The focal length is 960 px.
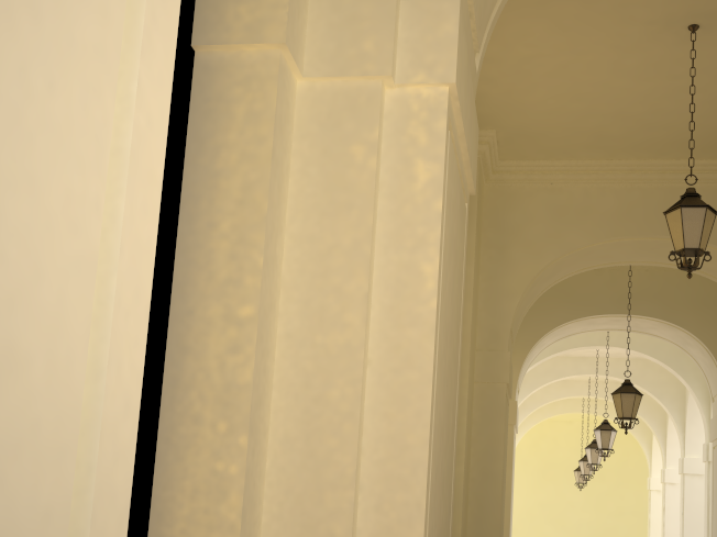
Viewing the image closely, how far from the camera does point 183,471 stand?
12.9 ft

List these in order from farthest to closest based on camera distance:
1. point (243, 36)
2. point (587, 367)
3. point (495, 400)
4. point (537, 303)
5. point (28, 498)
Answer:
point (587, 367)
point (537, 303)
point (495, 400)
point (243, 36)
point (28, 498)

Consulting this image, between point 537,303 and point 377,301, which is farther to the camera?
point 537,303

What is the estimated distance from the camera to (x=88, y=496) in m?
1.05

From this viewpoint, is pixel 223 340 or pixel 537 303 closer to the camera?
pixel 223 340

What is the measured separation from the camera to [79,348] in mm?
1025

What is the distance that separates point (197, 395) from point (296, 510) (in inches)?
26.0

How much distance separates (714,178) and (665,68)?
9.13 ft

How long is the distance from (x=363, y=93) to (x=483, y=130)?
8.02m

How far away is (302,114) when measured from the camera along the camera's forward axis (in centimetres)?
461

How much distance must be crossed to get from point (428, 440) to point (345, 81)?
1.71m

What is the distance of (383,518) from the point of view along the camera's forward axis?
4.12 meters

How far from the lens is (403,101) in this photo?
4.65 m

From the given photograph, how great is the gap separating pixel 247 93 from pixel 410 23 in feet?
2.95

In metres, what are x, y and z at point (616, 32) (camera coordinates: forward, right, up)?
(9.96, 2.58, 2.33)

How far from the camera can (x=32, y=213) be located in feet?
3.08

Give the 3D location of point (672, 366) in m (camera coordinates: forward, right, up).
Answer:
(21.76, 7.16, -2.23)

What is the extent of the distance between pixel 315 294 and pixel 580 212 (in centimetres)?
936

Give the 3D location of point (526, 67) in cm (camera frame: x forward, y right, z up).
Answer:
(1078, 182, 216)

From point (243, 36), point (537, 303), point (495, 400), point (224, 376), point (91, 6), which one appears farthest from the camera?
point (537, 303)

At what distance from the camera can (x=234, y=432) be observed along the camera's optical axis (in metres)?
3.93

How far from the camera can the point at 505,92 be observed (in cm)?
1138

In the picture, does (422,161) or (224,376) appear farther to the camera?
(422,161)
